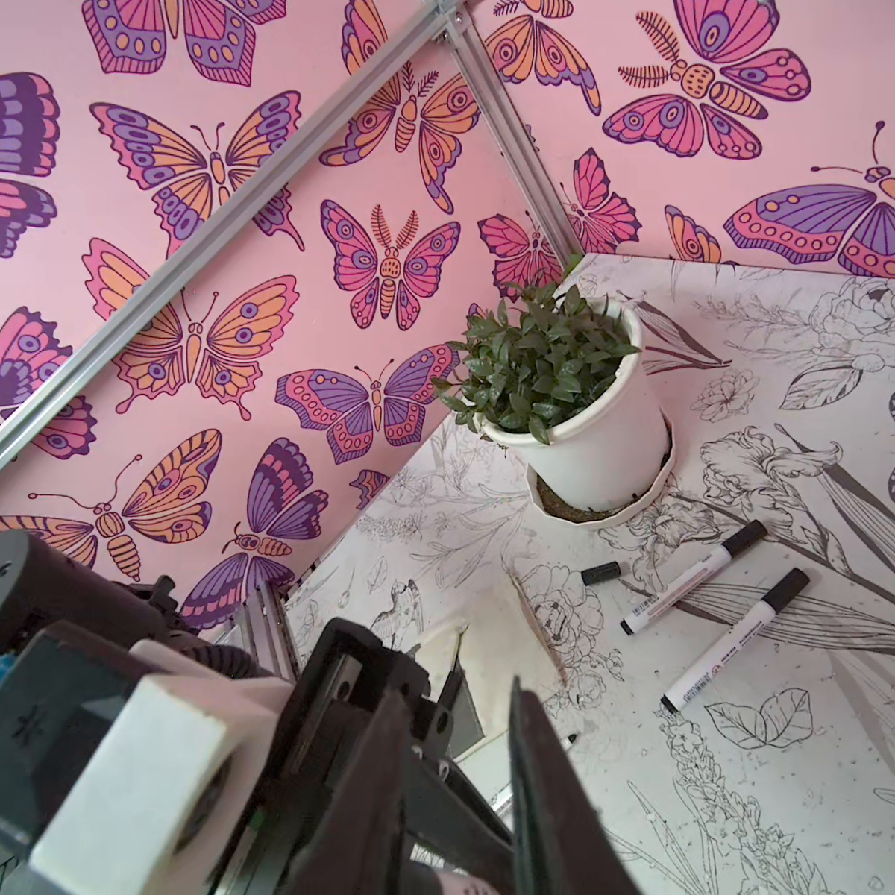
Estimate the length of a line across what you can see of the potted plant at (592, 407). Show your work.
True size ≈ 22.1 cm
Edges: (485, 314), (662, 469)
Apparent size = √((662 − 485)² + (469 − 314)²) = 235 px
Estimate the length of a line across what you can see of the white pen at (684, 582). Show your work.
True size ≈ 13.8 cm
Edges: (623, 629), (762, 524)
Apparent size = √((762 − 623)² + (629 − 524)²) = 174 px
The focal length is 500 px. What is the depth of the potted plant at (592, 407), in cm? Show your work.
Distance = focal length × true size / apparent size = 500 × 22.1 / 235 = 47.0 cm
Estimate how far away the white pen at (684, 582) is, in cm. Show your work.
Distance = focal length × true size / apparent size = 500 × 13.8 / 174 = 39.7 cm
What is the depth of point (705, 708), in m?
0.366
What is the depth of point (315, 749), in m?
0.155
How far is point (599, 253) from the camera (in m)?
0.797
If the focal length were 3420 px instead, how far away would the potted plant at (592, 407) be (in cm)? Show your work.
Distance = focal length × true size / apparent size = 3420 × 22.1 / 235 = 321.6 cm
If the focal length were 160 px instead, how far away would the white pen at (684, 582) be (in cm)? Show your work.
Distance = focal length × true size / apparent size = 160 × 13.8 / 174 = 12.7 cm
